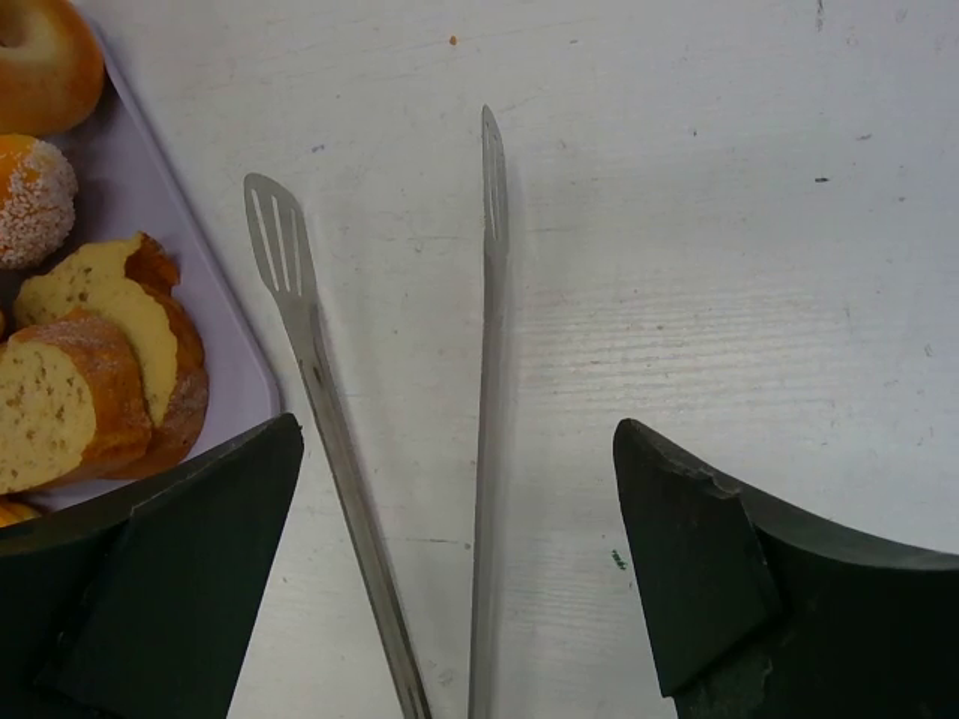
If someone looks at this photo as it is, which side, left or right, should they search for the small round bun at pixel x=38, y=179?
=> left
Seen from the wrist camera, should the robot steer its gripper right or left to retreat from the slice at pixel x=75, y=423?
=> right
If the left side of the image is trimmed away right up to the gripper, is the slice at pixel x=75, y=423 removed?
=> yes
